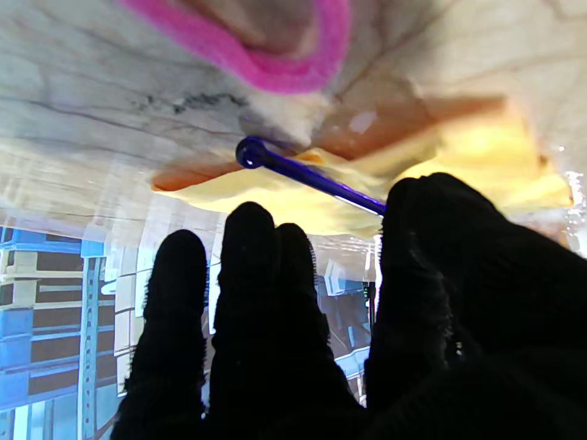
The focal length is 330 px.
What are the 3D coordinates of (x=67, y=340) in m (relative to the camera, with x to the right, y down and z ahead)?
(-0.239, 0.127, 0.361)

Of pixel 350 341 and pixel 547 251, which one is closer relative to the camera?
pixel 547 251

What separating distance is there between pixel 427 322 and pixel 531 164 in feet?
0.225

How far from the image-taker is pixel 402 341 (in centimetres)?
10.3

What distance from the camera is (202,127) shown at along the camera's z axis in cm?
11.0

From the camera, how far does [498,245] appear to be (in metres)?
0.063

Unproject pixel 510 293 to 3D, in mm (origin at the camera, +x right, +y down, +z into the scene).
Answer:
(39, 13, 59)

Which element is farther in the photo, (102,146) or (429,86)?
(102,146)

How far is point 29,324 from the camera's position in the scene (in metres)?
0.337

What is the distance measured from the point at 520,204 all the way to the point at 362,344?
85.6 centimetres

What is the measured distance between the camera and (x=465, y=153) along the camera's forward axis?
10.9 cm

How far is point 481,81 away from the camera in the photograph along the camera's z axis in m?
0.078

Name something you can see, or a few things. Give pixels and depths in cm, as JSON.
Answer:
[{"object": "raised cloth", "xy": [465, 159], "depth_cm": 11.4}]

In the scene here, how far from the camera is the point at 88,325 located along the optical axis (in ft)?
1.246

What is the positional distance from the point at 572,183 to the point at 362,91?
112mm

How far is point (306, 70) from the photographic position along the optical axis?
7.9 cm

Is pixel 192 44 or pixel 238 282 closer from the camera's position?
pixel 192 44

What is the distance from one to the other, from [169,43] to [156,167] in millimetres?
84
